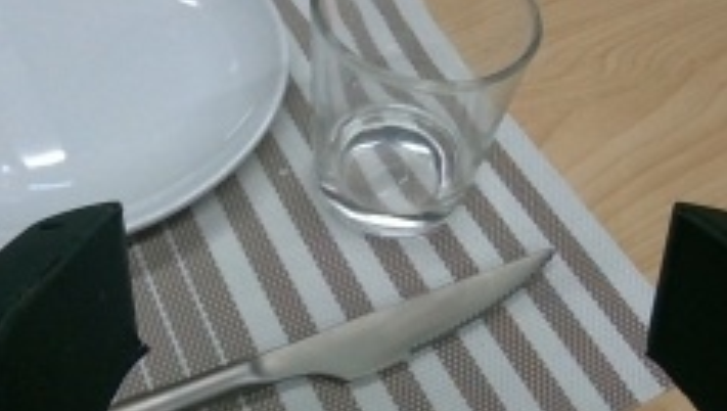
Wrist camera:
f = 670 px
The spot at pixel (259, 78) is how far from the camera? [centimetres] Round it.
About 30 centimetres.

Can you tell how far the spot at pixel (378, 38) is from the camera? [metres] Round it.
It's about 0.26 metres away.

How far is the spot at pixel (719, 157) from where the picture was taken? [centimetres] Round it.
It's about 31 centimetres away.

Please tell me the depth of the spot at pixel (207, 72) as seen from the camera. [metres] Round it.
Close to 0.31 metres.

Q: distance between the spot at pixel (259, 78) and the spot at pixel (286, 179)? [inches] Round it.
Roughly 2 inches.

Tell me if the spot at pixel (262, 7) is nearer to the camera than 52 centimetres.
yes

